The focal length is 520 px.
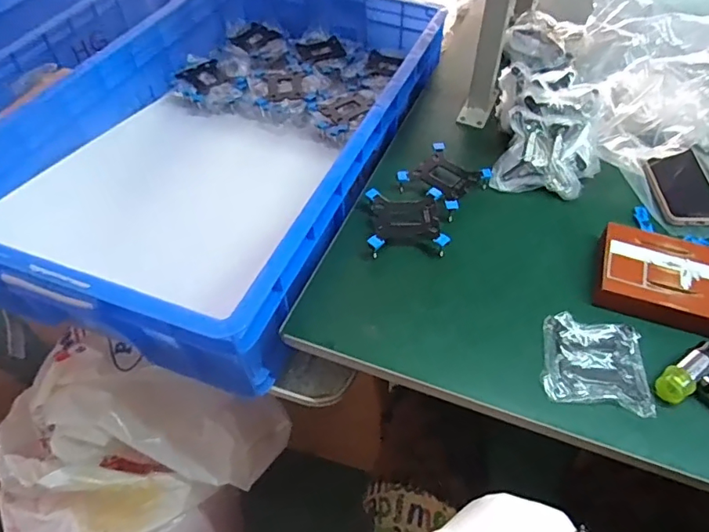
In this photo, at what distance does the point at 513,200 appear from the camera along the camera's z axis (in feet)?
2.085

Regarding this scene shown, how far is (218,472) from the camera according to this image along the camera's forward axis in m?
0.804

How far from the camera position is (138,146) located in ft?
2.540

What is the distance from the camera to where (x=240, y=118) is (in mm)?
806

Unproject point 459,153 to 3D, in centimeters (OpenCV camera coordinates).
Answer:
(15.4, -16.3, 73.6)

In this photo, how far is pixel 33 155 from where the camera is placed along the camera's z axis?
2.293 feet

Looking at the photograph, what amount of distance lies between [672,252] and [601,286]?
99 millimetres

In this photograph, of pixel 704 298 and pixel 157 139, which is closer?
pixel 704 298

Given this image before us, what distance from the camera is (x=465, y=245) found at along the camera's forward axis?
0.590 metres

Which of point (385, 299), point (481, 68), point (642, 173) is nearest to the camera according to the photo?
point (385, 299)

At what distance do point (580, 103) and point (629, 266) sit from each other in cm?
23.3

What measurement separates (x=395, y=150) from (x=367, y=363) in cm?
45.3

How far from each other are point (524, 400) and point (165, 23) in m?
0.740

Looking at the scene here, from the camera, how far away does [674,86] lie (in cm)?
69.7

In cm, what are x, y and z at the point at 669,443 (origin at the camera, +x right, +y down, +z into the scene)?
(28.5, 16.1, 43.6)

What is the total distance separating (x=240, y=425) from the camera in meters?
0.802

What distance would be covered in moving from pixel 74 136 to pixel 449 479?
0.657 m

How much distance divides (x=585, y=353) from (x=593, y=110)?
32.2cm

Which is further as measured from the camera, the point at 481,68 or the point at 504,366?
the point at 481,68

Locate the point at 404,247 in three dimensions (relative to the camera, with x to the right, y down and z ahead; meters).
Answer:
(0.059, -0.021, 0.588)

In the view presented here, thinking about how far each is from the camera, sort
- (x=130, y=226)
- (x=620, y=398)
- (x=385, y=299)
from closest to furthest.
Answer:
(x=620, y=398)
(x=385, y=299)
(x=130, y=226)

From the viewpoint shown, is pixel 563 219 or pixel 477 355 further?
pixel 563 219

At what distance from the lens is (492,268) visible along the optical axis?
0.570 metres
